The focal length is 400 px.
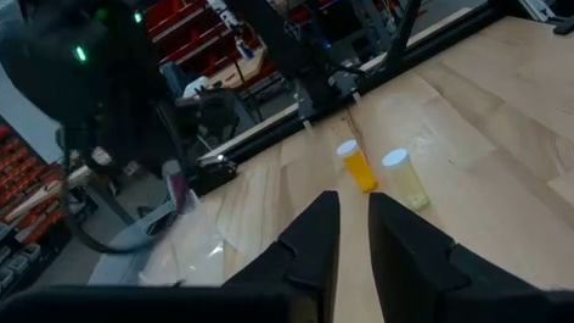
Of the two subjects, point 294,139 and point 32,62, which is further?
point 294,139

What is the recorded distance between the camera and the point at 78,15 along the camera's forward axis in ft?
1.066

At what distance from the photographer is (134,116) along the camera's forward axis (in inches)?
14.67

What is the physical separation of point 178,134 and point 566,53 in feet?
1.579

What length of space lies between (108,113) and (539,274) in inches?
14.49

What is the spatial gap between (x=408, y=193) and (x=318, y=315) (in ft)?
1.157

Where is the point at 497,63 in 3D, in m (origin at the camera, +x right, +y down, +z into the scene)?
(0.310, -0.143, 0.544)

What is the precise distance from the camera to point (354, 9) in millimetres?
3257

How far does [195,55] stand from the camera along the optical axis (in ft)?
12.424

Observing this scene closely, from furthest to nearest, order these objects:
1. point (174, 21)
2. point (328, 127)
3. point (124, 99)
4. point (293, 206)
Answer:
point (174, 21), point (328, 127), point (293, 206), point (124, 99)

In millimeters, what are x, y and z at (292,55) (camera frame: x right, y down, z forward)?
(11, -183, 677)

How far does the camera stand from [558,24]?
0.519 metres

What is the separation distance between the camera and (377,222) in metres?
0.091

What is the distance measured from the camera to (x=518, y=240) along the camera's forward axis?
0.969ft

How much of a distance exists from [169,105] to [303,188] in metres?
0.239

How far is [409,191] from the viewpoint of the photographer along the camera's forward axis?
390 mm

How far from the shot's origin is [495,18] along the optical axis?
0.670 m

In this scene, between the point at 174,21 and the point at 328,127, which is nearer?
the point at 328,127

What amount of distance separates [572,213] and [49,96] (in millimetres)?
413

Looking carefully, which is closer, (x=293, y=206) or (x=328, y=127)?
(x=293, y=206)

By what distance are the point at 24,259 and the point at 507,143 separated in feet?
14.816

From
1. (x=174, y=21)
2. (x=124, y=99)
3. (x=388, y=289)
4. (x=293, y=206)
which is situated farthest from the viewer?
(x=174, y=21)

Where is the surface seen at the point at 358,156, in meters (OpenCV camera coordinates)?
(0.082, -0.006, 0.446)
